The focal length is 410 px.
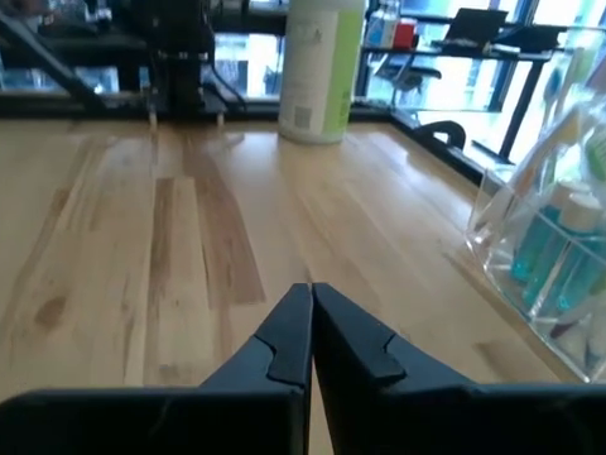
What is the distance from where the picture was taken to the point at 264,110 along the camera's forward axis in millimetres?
692

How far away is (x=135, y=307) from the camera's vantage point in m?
0.284

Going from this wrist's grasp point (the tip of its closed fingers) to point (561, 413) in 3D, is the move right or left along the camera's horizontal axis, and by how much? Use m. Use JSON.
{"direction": "right", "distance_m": 0.019}

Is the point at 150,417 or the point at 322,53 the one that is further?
the point at 322,53

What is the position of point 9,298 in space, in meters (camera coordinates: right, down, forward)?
(-0.209, 0.051, 0.275)

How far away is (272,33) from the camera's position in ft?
3.486

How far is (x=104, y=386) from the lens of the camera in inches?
8.97

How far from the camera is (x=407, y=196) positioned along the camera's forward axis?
496mm

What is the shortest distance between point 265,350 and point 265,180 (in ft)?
1.438

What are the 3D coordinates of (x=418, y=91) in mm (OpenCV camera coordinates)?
(1024, -1212, 3697)

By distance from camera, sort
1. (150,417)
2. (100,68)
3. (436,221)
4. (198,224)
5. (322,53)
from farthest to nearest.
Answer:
(100,68) → (322,53) → (436,221) → (198,224) → (150,417)

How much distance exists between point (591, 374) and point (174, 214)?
360 mm

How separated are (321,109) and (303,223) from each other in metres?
0.243

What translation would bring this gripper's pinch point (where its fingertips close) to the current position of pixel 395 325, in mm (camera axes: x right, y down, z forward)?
(64, 53, 193)

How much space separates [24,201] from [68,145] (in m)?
0.156

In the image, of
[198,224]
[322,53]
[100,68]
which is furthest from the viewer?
[100,68]

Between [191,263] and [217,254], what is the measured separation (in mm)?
25

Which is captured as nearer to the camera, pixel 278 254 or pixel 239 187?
pixel 278 254

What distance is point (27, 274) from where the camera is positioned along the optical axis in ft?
0.981

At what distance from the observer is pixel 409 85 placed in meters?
3.418

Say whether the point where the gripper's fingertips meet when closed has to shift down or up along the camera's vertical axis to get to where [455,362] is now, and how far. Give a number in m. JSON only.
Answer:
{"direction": "down", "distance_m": 0.072}

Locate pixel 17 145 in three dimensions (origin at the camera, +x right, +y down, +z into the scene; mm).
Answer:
(-374, -107, 505)

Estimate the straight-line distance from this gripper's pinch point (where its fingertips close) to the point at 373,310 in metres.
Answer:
0.215

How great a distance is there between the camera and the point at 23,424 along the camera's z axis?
3.3 cm

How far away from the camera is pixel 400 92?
3559mm

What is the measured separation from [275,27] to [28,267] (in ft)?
3.088

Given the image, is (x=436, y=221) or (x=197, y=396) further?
(x=436, y=221)
